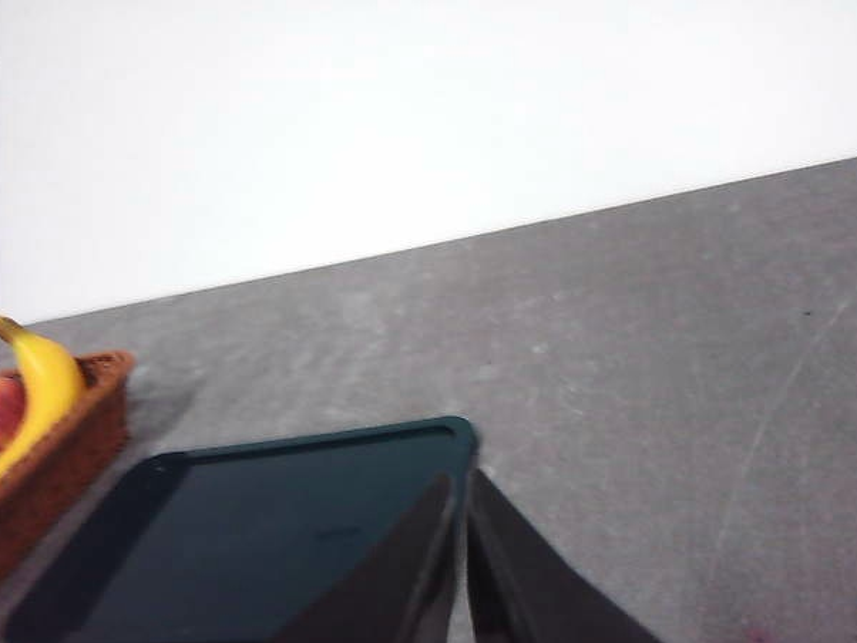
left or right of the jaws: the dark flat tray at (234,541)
left
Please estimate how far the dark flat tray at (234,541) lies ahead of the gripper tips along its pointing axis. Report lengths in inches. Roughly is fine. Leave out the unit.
8
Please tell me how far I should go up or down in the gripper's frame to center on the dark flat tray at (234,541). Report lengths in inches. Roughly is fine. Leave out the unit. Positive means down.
7
